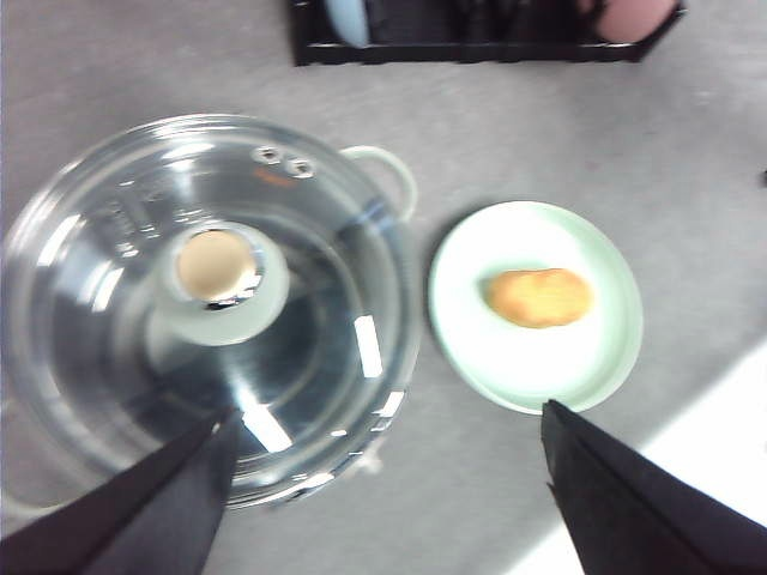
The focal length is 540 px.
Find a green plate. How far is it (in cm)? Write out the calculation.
Location: (573, 364)
Endpoints: (430, 315), (639, 298)
Apparent size = √((639 − 430)² + (315 − 298)²) = 210 px
Actual size ≈ 20.6 cm
Depth = focal length × actual size ÷ apparent size = 540 × 20.6 ÷ 210 = 53.0 cm
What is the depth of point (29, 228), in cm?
31.5
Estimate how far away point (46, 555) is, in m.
0.070
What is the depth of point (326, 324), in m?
0.450
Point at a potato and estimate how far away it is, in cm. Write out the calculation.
Location: (539, 298)
Endpoints: (488, 301), (592, 295)
Apparent size = √((592 − 488)² + (301 − 295)²) = 104 px
Actual size ≈ 9.0 cm
Depth = focal length × actual size ÷ apparent size = 540 × 9.0 ÷ 104 = 46.7 cm
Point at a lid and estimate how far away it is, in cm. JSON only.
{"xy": [211, 262], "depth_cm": 27.9}
